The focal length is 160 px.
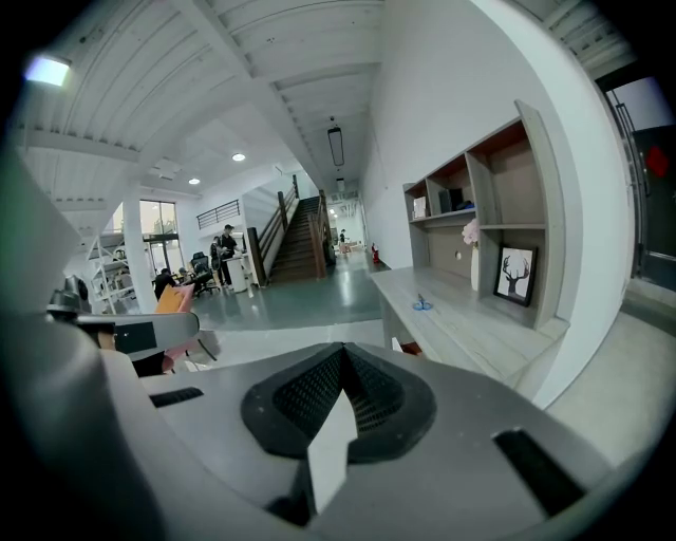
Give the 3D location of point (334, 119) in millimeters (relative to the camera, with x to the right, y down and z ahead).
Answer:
(-140, -2203, 1895)

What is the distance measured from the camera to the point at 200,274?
3.17 meters

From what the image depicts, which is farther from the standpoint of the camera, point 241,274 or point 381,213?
point 241,274

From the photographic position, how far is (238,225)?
3.43 meters

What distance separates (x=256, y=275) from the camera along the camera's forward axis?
316.8 centimetres

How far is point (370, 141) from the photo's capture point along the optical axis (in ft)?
6.79

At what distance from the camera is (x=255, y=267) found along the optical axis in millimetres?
3143

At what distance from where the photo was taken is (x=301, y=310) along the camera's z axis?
1784 millimetres

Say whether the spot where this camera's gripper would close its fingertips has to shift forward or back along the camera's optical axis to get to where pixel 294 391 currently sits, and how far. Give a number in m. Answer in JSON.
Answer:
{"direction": "back", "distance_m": 0.049}

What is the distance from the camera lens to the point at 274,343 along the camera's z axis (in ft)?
4.64

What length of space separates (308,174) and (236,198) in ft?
6.17

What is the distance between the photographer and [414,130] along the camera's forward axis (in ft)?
2.88

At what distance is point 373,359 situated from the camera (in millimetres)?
78

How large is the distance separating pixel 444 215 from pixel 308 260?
315.9cm

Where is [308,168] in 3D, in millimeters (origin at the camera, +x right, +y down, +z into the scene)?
(-759, -2153, 3140)

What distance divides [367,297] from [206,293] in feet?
13.62

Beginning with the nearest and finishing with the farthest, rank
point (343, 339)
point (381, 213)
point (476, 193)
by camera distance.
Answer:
point (476, 193) → point (343, 339) → point (381, 213)

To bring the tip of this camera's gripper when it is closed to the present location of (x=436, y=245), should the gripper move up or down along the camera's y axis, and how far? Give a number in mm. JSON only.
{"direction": "up", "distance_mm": 191}

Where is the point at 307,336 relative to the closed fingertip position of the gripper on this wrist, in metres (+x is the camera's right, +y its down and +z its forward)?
(-0.321, 0.590, 1.273)

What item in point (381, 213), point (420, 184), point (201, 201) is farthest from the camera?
point (201, 201)

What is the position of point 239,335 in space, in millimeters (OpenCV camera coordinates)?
(-1098, 725, 1431)

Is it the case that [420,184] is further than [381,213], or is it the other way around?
[381,213]

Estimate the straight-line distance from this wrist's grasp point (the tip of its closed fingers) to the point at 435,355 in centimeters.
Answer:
34.3

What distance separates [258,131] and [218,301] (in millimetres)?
3140

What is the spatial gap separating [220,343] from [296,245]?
112.57 inches

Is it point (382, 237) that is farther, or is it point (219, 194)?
point (219, 194)

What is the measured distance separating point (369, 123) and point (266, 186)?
10.231 feet
